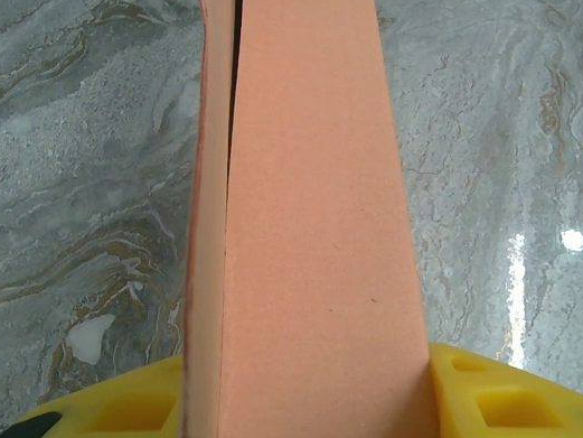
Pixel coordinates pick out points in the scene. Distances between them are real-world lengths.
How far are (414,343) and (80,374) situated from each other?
166 mm

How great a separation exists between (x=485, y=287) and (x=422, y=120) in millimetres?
97

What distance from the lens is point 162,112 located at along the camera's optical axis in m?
0.246

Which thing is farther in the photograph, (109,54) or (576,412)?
(109,54)

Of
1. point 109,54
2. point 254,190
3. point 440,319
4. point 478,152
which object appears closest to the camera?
point 254,190

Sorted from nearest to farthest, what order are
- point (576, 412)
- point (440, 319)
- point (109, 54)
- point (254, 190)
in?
point (576, 412) → point (254, 190) → point (440, 319) → point (109, 54)

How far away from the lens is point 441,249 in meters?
0.210

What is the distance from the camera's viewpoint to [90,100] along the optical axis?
25.0 centimetres

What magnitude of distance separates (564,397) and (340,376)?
3.5cm

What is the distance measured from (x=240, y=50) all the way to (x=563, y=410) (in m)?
0.100

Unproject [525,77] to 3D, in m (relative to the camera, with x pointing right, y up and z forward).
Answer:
(0.140, 0.084, 0.250)

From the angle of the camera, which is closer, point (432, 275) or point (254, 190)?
point (254, 190)

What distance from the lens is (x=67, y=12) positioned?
278 mm

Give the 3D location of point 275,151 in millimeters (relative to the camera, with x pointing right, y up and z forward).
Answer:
(-3, 15, 96)

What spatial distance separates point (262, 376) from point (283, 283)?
0.055ft

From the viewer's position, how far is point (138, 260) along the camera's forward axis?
213 millimetres

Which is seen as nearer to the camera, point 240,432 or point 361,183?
point 240,432

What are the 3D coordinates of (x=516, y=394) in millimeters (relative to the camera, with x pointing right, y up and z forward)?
(35, -27, 66)

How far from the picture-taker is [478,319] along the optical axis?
0.197 meters

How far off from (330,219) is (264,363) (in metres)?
0.031

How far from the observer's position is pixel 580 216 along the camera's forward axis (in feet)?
0.705

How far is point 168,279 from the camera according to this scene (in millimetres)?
208

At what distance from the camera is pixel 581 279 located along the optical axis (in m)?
0.202
